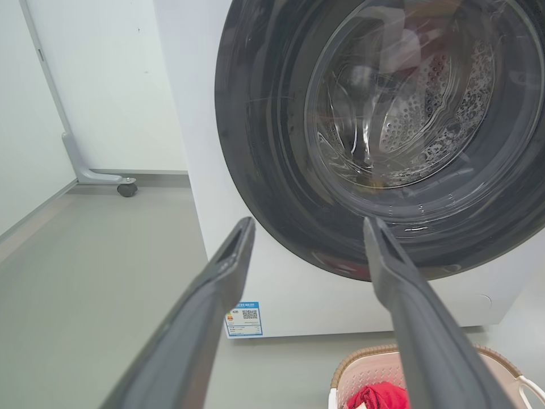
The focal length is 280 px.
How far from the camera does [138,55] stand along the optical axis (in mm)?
839

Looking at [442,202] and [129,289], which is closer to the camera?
[442,202]

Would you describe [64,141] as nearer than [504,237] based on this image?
No

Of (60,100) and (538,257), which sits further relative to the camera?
(60,100)

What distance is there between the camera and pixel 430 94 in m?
0.35

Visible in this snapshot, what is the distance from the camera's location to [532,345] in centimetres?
53.2

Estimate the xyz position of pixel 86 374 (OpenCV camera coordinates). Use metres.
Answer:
(-0.324, 0.296, 0.496)

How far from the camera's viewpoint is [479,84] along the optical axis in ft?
1.08

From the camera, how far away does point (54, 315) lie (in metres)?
0.59

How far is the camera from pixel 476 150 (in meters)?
0.36

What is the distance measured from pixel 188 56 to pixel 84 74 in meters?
0.75

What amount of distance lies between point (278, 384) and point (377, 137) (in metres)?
0.46

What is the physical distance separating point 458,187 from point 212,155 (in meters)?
0.35

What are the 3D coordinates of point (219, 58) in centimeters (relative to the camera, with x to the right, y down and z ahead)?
(-5.2, -14.8, 29.5)

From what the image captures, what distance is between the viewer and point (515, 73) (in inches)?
12.11

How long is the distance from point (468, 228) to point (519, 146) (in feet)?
0.43

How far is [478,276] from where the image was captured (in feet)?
1.63
